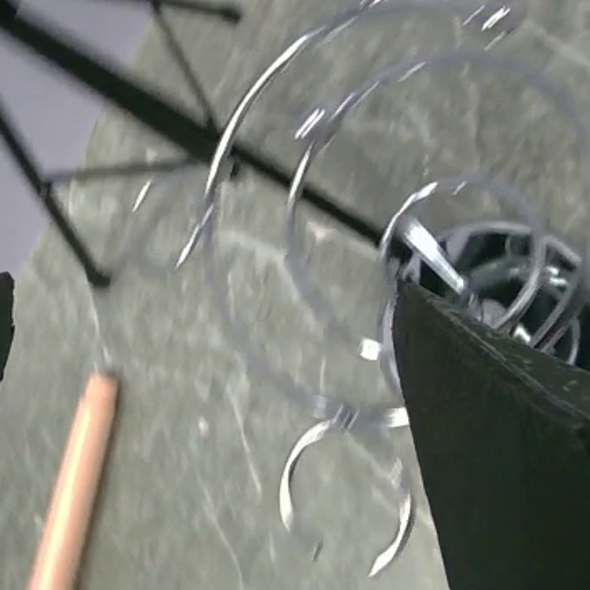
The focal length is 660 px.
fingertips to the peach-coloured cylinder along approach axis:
9.0 cm
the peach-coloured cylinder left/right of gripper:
left
